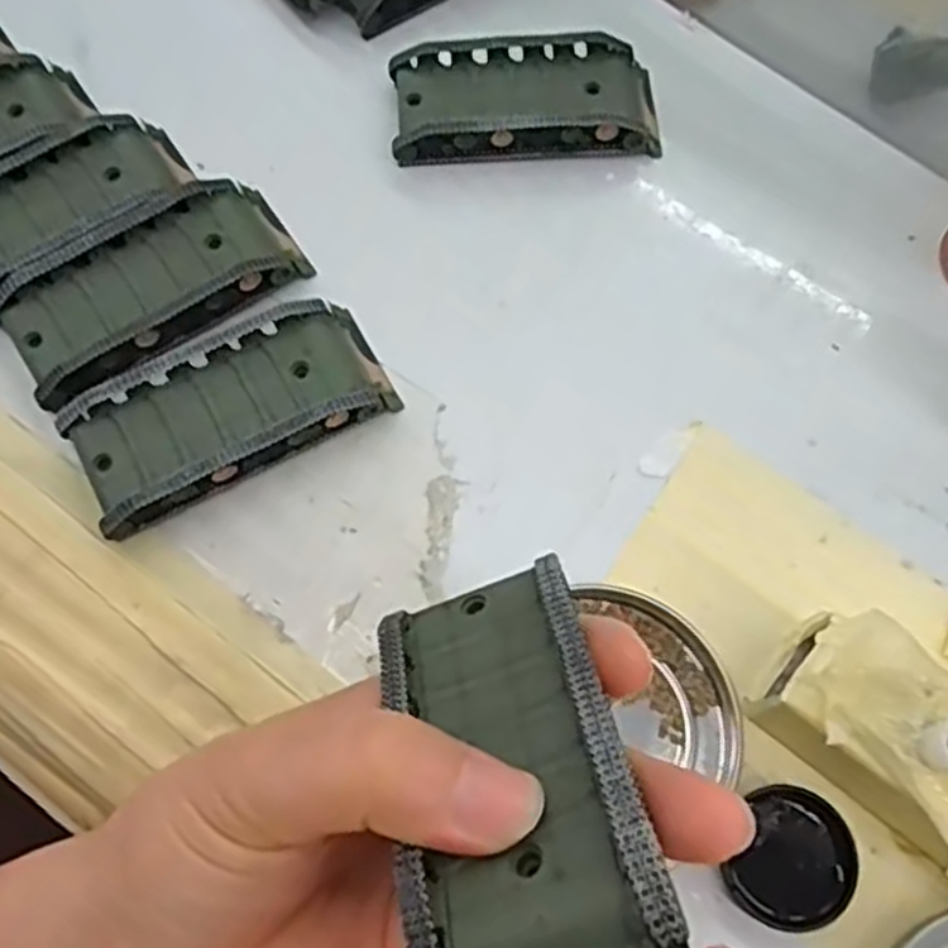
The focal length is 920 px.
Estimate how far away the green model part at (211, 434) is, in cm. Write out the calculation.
Endpoints: (85, 474), (367, 342)
Physical size ≈ 9.8 cm
Size in the image = √((367 − 85)² + (474 − 342)²) = 311 px
Distance = focal length × physical size / size in the image = 920 × 9.8 / 311 = 29.0 cm
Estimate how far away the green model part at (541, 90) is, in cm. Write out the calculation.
Endpoints: (397, 102), (652, 93)
Physical size ≈ 9.4 cm
Size in the image = √((652 − 397)² + (102 − 93)²) = 255 px
Distance = focal length × physical size / size in the image = 920 × 9.4 / 255 = 33.9 cm
